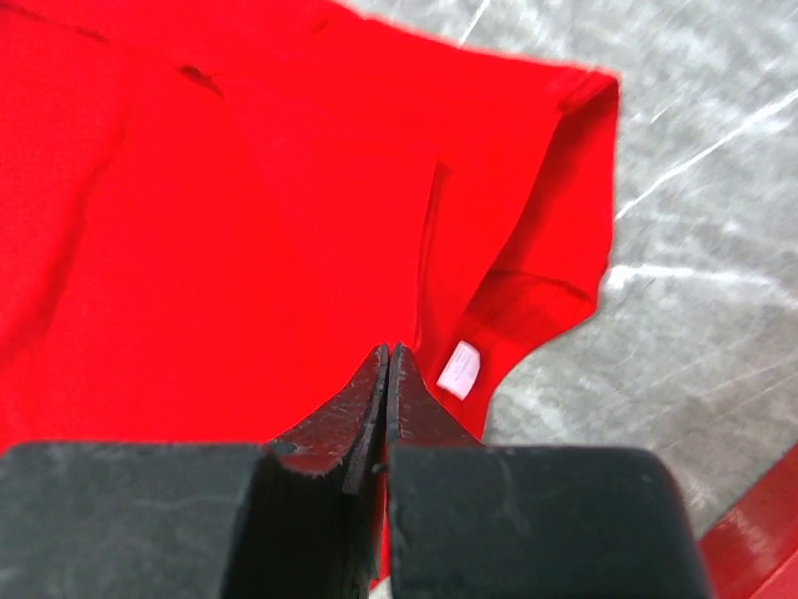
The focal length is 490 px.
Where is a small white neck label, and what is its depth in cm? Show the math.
Location: (458, 377)
Opposite edges: (450, 392), (475, 348)
Apparent size = sqrt((475 - 450)**2 + (392 - 348)**2) = 51 px
True size ~ 2.7 cm
Distance from the camera = focal length * true size / apparent size = 490 * 2.7 / 51 = 25.9 cm
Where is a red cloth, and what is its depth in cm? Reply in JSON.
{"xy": [253, 192], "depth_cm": 29.8}
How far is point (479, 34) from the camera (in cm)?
28.8
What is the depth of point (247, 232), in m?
0.297
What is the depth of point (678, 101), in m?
0.271
